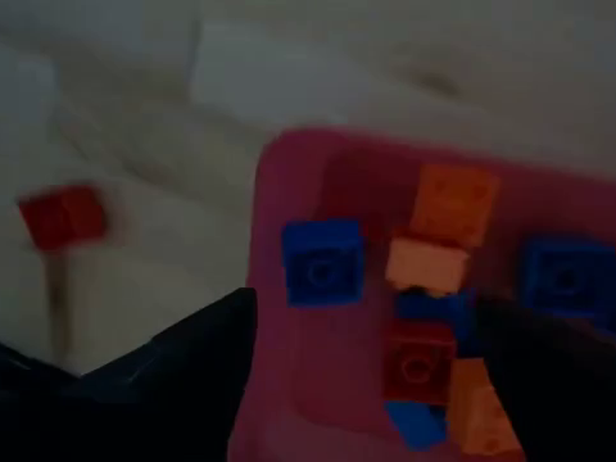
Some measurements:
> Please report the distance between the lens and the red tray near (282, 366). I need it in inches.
That's 9.7 in.
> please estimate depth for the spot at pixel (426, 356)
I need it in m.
Depth: 0.177 m.
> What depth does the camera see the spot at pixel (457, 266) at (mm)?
It's 172 mm away.
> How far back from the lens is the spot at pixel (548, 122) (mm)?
Roughly 178 mm.
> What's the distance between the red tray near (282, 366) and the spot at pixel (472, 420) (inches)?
~4.6 in
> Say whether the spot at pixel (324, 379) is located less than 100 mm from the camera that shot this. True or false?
false
